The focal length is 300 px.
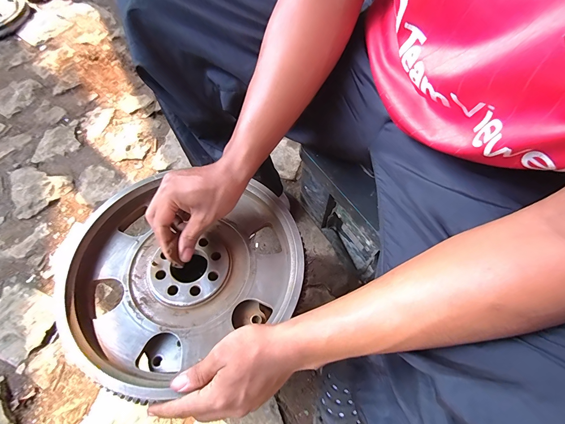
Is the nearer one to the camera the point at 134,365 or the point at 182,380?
the point at 182,380

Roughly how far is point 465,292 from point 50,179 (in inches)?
39.56

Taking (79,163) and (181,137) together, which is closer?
(181,137)

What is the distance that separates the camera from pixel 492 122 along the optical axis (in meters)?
0.218

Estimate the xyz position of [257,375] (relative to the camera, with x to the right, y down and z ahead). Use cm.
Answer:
(-2.4, 16.1, 29.3)

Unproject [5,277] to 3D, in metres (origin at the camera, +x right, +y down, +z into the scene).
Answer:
(-0.663, 0.156, 0.711)

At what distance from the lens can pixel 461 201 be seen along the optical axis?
298 mm

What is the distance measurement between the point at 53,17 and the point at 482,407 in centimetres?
178.8

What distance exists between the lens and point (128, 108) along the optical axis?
3.167 ft

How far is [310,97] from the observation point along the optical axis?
371 mm

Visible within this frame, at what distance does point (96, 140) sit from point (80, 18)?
73.4cm

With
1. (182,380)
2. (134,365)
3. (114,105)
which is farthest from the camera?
(114,105)

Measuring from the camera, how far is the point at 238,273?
1.353 ft

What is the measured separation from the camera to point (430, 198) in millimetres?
317

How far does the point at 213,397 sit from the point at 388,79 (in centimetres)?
37.9

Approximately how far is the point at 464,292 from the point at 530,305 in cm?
3.6

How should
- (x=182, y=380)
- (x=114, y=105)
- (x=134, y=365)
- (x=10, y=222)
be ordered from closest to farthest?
(x=182, y=380) < (x=134, y=365) < (x=10, y=222) < (x=114, y=105)

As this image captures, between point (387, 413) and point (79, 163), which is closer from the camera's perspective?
point (387, 413)

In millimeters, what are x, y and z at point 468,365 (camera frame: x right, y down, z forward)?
(138, 114, 220)

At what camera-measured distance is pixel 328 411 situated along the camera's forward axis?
499 millimetres

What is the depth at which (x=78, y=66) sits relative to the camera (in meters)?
1.090

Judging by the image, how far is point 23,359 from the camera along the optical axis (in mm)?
619

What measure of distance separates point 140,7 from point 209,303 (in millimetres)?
380
